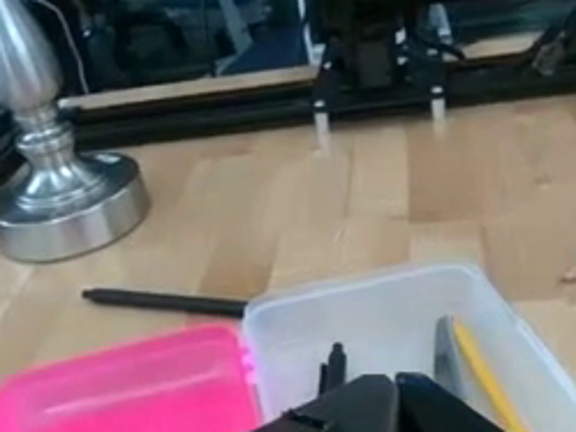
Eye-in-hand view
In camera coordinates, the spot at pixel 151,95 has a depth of 35 inches.
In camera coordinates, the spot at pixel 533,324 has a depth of 16 inches.
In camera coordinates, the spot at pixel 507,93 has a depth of 28 inches.
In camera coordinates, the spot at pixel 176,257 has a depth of 22 inches.
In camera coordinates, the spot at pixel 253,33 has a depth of 98 inches.
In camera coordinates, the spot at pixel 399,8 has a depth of 27 inches.
